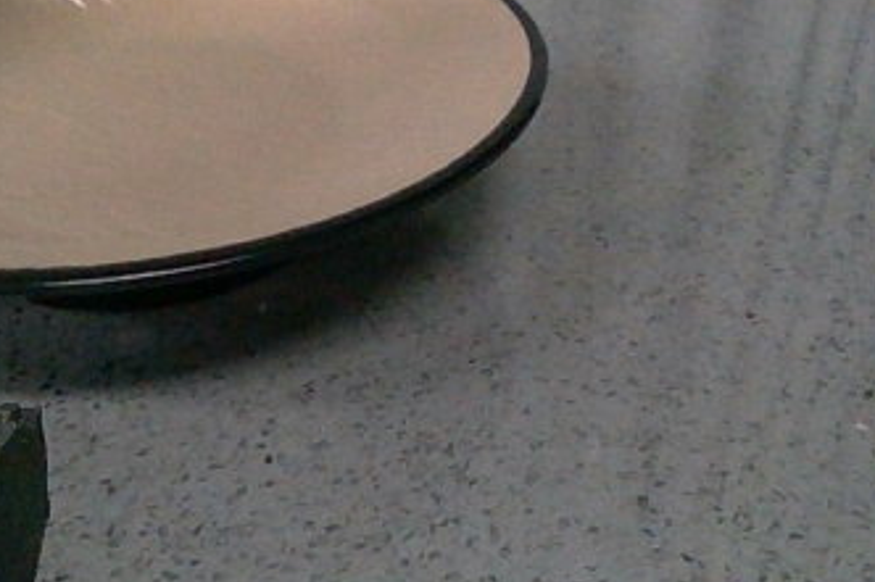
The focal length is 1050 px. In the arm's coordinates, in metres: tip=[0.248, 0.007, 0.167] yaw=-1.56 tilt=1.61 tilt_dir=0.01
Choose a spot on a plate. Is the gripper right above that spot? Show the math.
Plate: pixel (101, 85)
Going straight down, the gripper lands: below the picture
Offset right in the picture ≈ -0.091 m
Offset up in the picture ≈ 0.224 m
Picture right, in the arm's axes = (cos(yaw), sin(yaw)) = (cos(-1.56), sin(-1.56)) = (0.011, -1.000)
Picture up, in the arm's axes = (-sin(yaw), cos(yaw)) = (1.000, 0.011)
Move = offset right × picture right + offset up × picture up = -0.091 × (0.011, -1.000) + 0.224 × (1.000, 0.011) = (0.223, 0.093) m
Goal = tip + move = (0.248, 0.007) + (0.223, 0.093) = (0.471, 0.100) m
Distance to move = √(0.223² + 0.093²) = 0.242 m
Lined up (within 0.02 m)? 0.242 ≥ 0.02, so no
